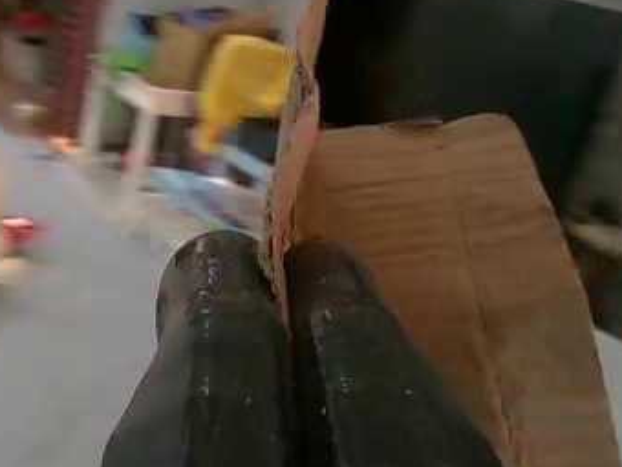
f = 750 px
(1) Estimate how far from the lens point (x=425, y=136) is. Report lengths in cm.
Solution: Close to 16.8 centimeters.
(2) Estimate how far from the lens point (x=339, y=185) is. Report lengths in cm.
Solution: Close to 16.0 centimeters.
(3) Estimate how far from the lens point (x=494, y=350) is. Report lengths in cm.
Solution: Close to 14.1 centimeters.
